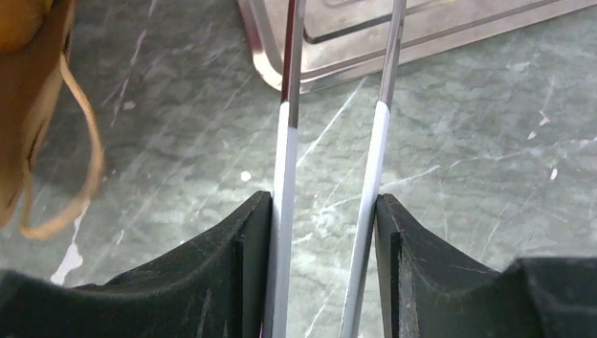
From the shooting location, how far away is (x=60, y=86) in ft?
1.06

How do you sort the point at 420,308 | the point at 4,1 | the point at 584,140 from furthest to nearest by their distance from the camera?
the point at 4,1
the point at 584,140
the point at 420,308

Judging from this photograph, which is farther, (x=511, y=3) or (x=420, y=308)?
(x=511, y=3)

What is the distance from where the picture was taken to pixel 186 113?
1.095 ft

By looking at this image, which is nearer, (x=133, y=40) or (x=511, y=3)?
(x=511, y=3)

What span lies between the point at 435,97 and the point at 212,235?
0.798ft

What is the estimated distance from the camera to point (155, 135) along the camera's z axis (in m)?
0.34

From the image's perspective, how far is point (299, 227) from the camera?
0.31 metres

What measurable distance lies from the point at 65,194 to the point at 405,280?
0.32 m

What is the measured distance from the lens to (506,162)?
0.947 feet

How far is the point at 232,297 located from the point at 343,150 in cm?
21.6

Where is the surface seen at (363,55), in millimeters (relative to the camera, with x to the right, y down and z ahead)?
(50, -88, 315)

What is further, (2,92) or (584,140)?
(2,92)

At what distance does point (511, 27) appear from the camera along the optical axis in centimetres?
29.0

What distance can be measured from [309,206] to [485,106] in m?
0.15

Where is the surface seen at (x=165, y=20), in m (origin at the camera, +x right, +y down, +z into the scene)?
(-0.108, -0.122, 0.347)

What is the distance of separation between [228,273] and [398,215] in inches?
1.94

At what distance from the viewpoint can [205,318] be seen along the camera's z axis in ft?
0.28

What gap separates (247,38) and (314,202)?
14.1 centimetres

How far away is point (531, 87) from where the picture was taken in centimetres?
29.2

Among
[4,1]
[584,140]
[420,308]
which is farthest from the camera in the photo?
[4,1]

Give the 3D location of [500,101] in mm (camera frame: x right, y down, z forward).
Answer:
(151, -50, 294)

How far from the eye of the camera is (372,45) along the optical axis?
31.5cm
